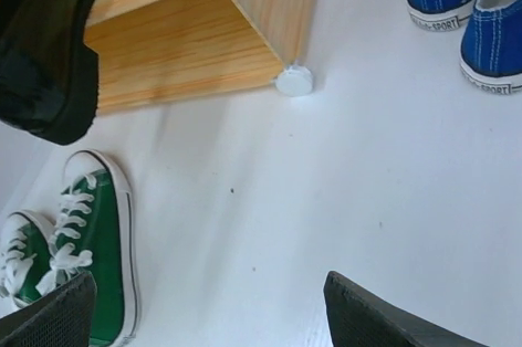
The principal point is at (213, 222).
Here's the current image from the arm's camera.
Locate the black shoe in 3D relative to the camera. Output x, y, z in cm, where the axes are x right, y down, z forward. (-15.0, -12.7, 35.6)
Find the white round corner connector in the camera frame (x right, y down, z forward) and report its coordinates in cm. (8.0, -13.6, 41.9)
